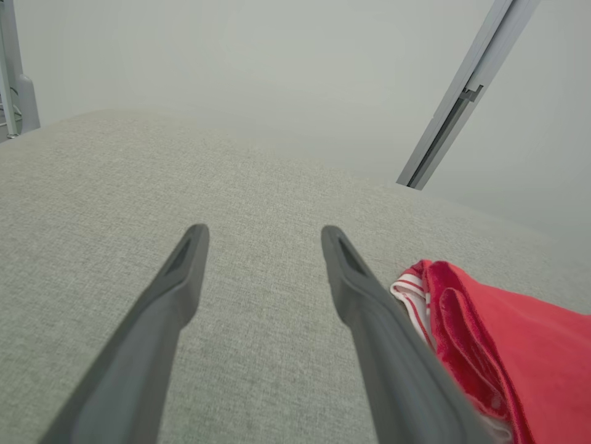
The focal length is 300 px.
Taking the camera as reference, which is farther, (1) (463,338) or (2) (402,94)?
(2) (402,94)

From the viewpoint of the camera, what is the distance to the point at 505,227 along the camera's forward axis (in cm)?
41.5

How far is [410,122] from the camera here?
26.98 inches

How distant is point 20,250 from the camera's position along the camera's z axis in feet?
0.59

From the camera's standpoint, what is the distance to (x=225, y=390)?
0.505 ft

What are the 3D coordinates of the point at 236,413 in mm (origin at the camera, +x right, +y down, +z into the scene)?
(-29, 94, 148)

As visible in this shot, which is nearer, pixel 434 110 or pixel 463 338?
pixel 463 338

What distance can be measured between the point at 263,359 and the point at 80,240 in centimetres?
14.9

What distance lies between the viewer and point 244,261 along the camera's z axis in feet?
0.74

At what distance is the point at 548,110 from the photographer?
641mm

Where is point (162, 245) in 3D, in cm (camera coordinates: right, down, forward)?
(-9.7, 1.7, 21.5)

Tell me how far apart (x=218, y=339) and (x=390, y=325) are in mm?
130

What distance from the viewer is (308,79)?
0.65 metres

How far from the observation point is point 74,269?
0.594ft

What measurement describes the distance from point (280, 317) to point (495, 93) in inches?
27.45

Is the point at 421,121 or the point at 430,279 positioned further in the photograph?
the point at 421,121

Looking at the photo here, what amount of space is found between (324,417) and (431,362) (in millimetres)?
121

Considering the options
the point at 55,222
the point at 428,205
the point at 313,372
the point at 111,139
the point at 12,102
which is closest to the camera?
the point at 313,372

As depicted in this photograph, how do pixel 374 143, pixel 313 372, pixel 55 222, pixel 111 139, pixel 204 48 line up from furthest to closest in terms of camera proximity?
pixel 374 143 > pixel 204 48 > pixel 111 139 > pixel 55 222 > pixel 313 372

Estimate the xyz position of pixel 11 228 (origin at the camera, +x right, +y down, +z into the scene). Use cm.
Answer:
(-19.8, 0.5, 19.2)

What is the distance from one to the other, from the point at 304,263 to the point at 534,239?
34.9 cm

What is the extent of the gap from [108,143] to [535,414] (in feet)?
1.35

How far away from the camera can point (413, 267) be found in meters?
0.25
